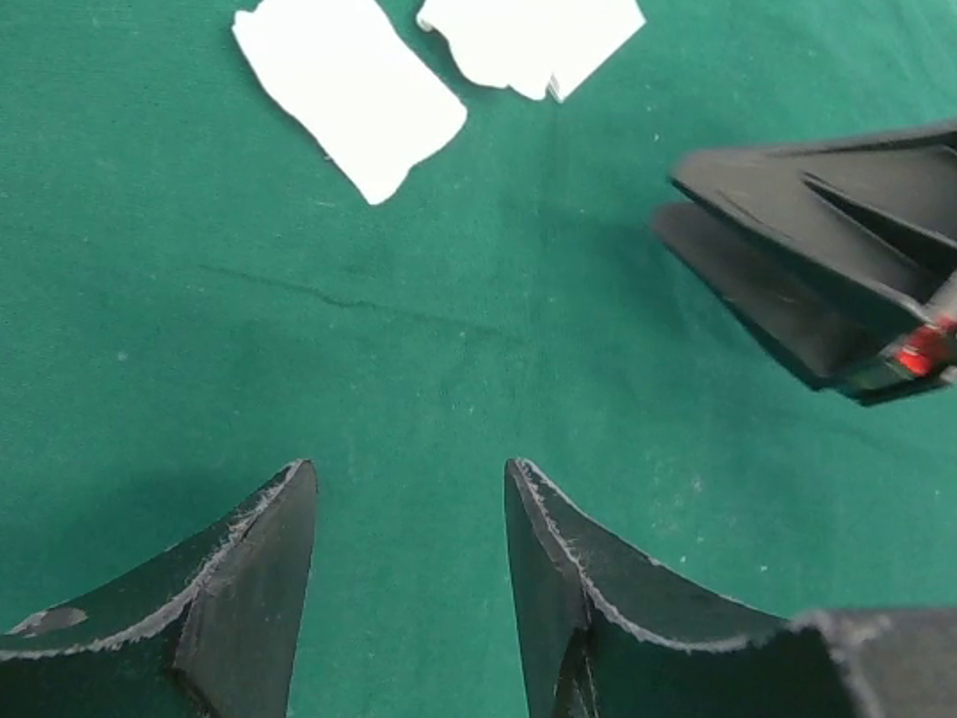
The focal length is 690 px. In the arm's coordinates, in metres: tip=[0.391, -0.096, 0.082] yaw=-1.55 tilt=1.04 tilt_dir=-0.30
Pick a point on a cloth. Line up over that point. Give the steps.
Cloth: pixel (137, 306)
Where the gripper would land: (312, 463)
Offset right in the image ≈ -0.050 m
Offset up in the image ≈ 0.042 m
Image right, in the arm's axes = (cos(yaw), sin(yaw)) = (cos(-1.55), sin(-1.55)) = (0.021, -1.000)
Image up, in the arm's axes = (-sin(yaw), cos(yaw)) = (1.000, 0.021)
Move = offset right × image right + offset up × image up = -0.050 × (0.021, -1.000) + 0.042 × (1.000, 0.021) = (0.041, 0.051) m
Target = tip + move = (0.391, -0.096) + (0.041, 0.051) = (0.432, -0.045) m
Length of the move = √(0.041² + 0.051²) = 0.065 m
Lined up before the move (within 0.02 m)? 0.065 ≥ 0.02, so no
